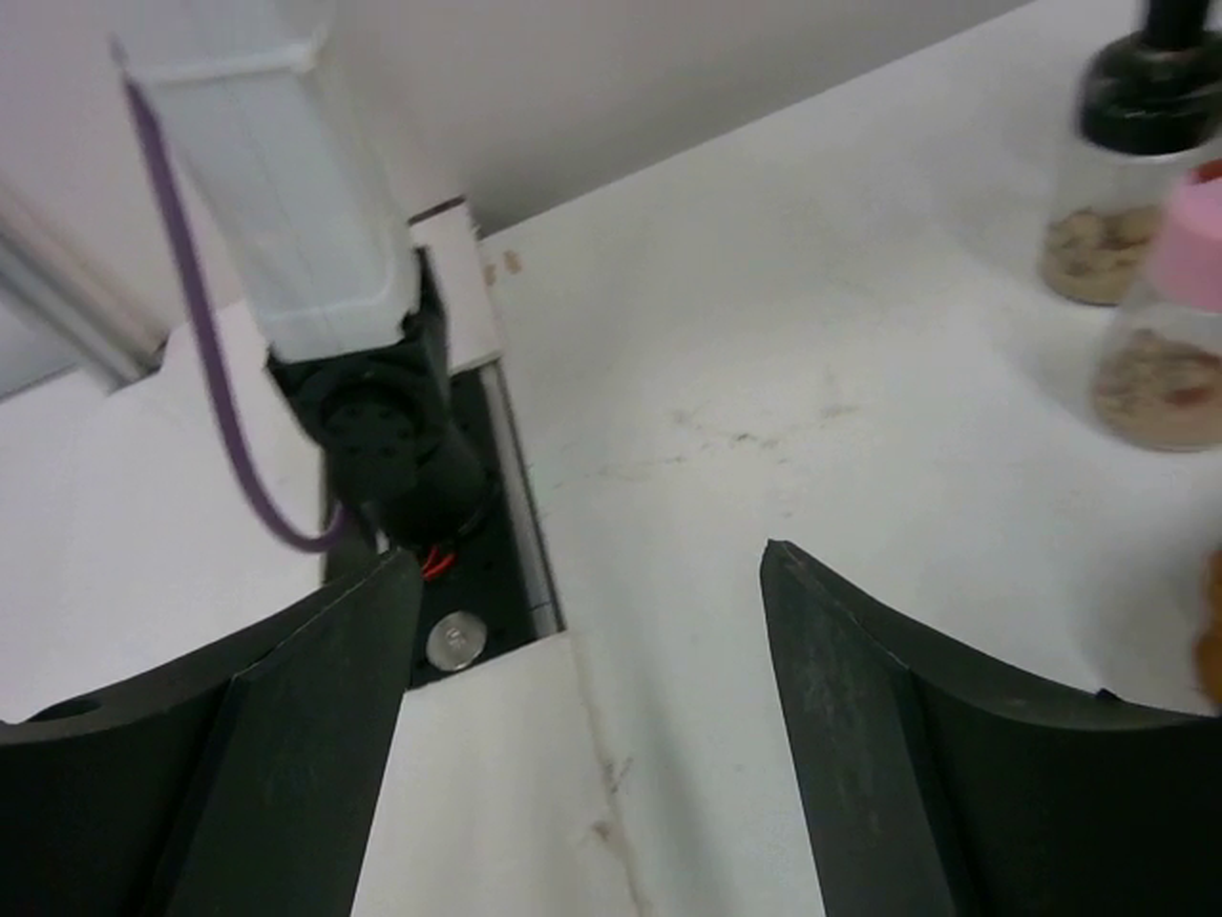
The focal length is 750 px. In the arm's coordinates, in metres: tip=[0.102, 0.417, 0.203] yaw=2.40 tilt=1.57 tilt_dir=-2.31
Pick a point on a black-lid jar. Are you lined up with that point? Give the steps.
Black-lid jar: pixel (1142, 170)
Spot straight below the gripper: (739, 813)
Offset right in the picture ≈ 0.210 m
Offset up in the picture ≈ 0.212 m
Picture right, in the arm's axes = (cos(yaw), sin(yaw)) = (cos(2.40), sin(2.40)) = (-0.737, 0.675)
Picture up, in the arm's axes = (-sin(yaw), cos(yaw)) = (-0.675, -0.737)
Move = offset right · picture right + offset up · picture up = 0.210 · (-0.737, 0.675) + 0.212 · (-0.675, -0.737) = (-0.298, -0.014) m
New position = tip + move = (0.102, 0.417) + (-0.298, -0.014) = (-0.196, 0.403) m
Distance to move = √((-0.298)² + (-0.014)²) = 0.298 m
Lined up (within 0.02 m)? 0.298 ≥ 0.02, so no
